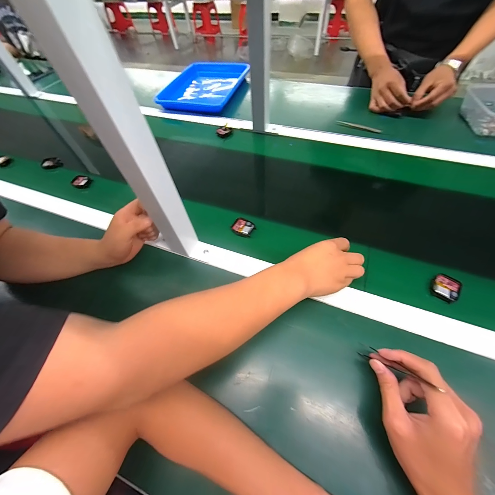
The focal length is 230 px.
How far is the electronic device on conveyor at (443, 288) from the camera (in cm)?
37.0
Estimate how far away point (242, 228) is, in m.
0.458
